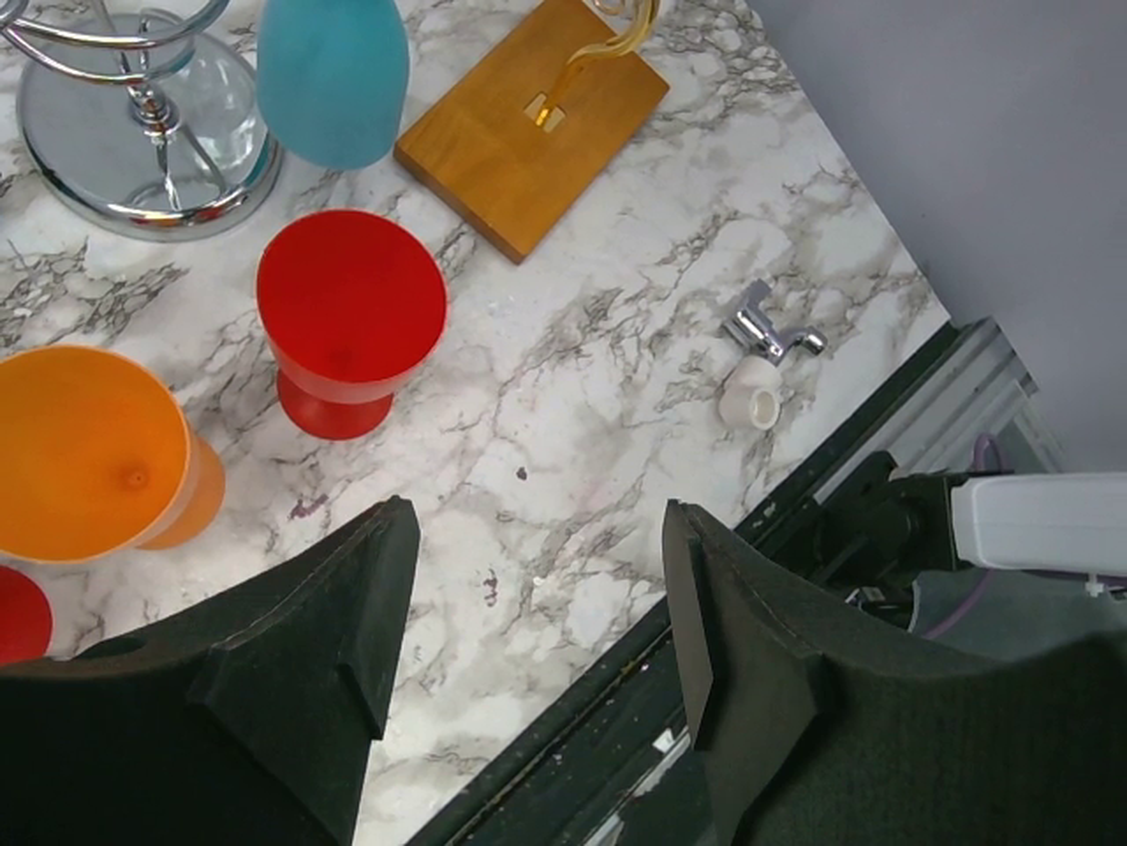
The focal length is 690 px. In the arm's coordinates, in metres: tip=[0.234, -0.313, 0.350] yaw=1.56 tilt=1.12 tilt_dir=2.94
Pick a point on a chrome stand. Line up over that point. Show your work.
Chrome stand: pixel (143, 124)
Spot straight below the gripper: (377, 560)
Offset right in the image ≈ -0.159 m
Offset up in the image ≈ 0.260 m
Image right, in the arm's axes = (cos(yaw), sin(yaw)) = (cos(1.56), sin(1.56)) = (0.011, 1.000)
Image up, in the arm's axes = (-sin(yaw), cos(yaw)) = (-1.000, 0.011)
Move = offset right × image right + offset up × image up = -0.159 × (0.011, 1.000) + 0.260 × (-1.000, 0.011) = (-0.262, -0.156) m
New position = tip + move = (0.234, -0.313) + (-0.262, -0.156) = (-0.028, -0.469) m
Length of the move = √((-0.262)² + (-0.156)²) = 0.305 m
Lined up to begin with (within 0.02 m)? 0.305 ≥ 0.02, so no
